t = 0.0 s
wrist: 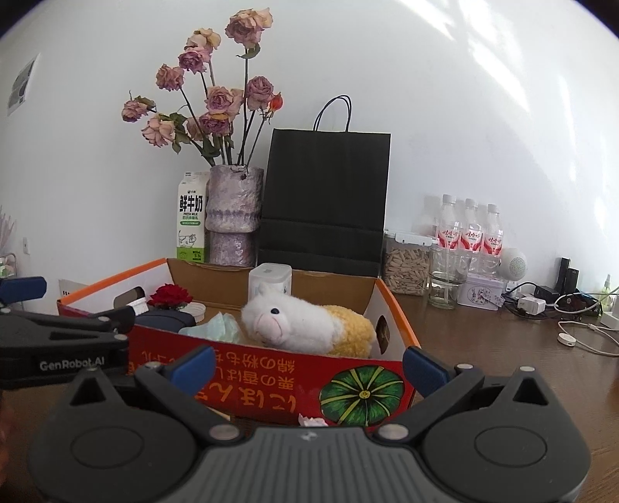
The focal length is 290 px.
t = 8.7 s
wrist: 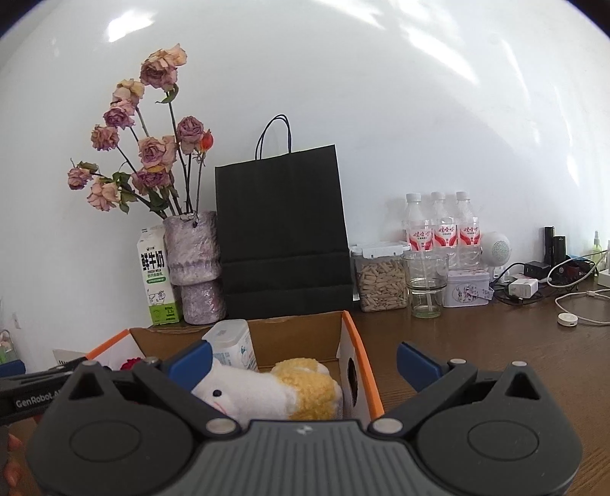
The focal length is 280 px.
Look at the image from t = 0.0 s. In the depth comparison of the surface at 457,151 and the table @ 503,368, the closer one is the table @ 503,368.
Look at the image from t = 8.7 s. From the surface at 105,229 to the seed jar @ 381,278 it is 793 mm.
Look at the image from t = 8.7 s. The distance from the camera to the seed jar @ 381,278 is 533 mm.
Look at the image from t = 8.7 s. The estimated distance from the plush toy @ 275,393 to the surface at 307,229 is 376 mm.
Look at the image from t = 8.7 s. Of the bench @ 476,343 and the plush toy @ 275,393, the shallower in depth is the plush toy.
